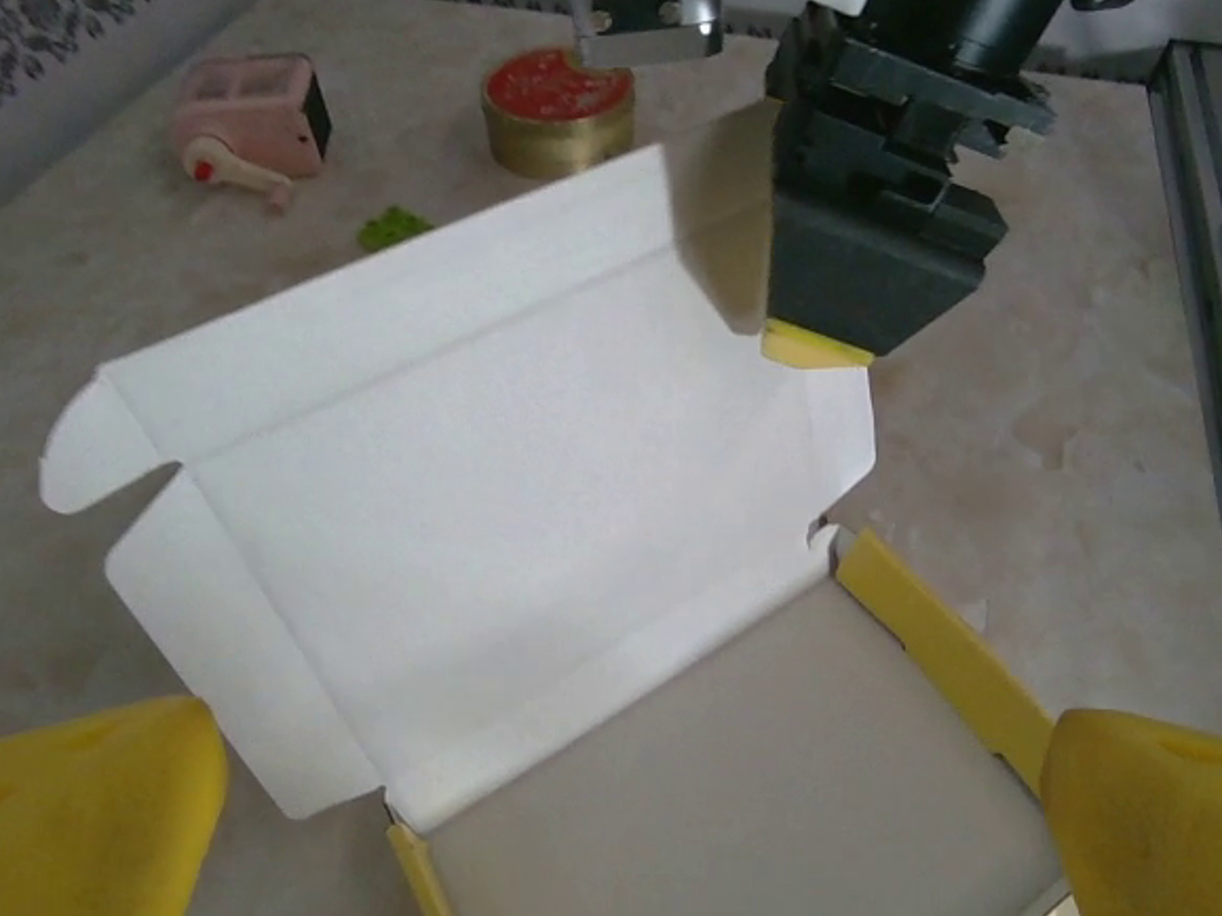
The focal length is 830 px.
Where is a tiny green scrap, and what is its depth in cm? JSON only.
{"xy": [397, 222], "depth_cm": 48.4}
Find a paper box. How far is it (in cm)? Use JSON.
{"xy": [459, 554], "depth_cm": 25.1}
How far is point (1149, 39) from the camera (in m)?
0.62
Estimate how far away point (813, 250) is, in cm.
21.3
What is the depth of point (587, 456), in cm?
26.1
